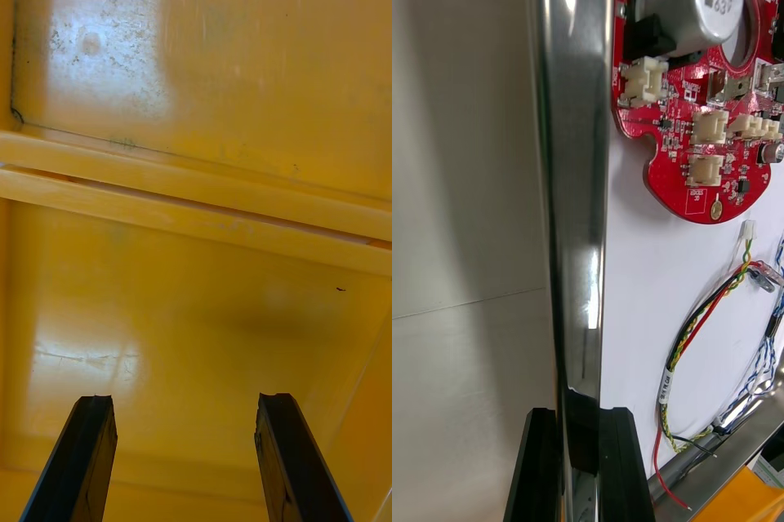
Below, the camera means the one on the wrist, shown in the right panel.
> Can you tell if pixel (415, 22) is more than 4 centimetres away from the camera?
Yes
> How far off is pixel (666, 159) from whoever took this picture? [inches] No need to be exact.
5 inches
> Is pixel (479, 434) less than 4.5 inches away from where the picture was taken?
No
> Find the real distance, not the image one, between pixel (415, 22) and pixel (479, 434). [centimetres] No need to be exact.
16 centimetres
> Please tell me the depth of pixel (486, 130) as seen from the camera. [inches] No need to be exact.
4 inches
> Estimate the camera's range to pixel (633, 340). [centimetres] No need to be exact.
19 centimetres
